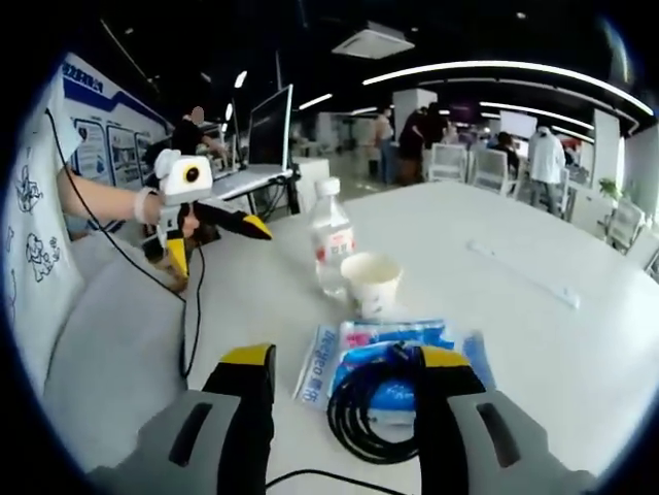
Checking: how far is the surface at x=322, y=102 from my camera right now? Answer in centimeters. about 397.4 centimeters
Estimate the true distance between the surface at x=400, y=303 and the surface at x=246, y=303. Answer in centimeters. about 24.8 centimeters
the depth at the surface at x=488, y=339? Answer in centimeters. about 22.6 centimeters
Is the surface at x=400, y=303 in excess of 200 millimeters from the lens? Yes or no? yes
